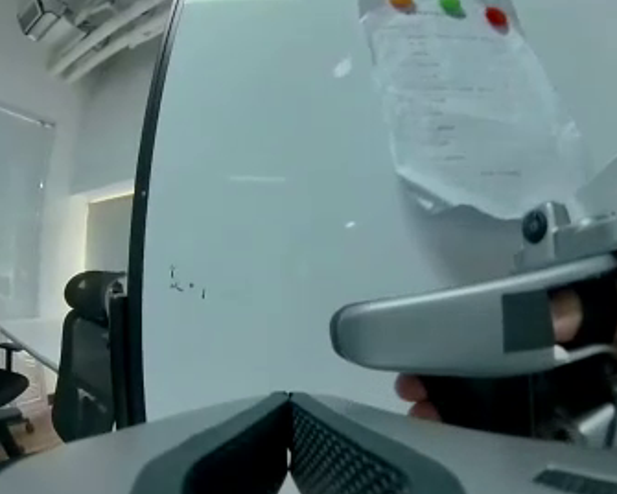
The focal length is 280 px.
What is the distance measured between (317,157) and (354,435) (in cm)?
22.4

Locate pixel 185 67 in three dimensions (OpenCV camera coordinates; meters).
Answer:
(-0.142, -0.215, 0.278)

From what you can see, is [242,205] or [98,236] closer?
[242,205]

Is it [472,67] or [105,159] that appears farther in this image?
[105,159]

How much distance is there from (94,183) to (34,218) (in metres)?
0.547

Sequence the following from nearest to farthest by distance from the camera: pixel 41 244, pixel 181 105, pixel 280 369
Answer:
1. pixel 280 369
2. pixel 181 105
3. pixel 41 244

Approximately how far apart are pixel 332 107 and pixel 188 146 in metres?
0.152

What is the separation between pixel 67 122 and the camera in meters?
1.705

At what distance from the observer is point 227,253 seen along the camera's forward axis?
9.93 inches

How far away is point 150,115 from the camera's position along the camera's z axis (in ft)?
0.906

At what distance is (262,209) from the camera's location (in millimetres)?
252

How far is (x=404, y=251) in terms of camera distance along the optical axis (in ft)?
0.770

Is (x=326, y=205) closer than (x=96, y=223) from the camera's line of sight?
Yes

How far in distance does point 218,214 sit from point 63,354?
1.017 metres

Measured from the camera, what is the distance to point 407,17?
0.254 m

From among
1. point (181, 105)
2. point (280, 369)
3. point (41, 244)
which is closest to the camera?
point (280, 369)

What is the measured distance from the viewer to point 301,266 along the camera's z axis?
0.243 m

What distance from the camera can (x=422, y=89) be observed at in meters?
0.238

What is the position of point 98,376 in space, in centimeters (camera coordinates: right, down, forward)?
(-66.2, 41.5, 69.0)

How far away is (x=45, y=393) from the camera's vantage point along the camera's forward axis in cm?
137.3

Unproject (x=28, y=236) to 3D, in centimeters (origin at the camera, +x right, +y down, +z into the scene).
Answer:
(-204.1, -9.1, 146.8)

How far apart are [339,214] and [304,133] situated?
0.085 metres

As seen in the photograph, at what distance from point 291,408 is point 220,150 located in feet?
0.799
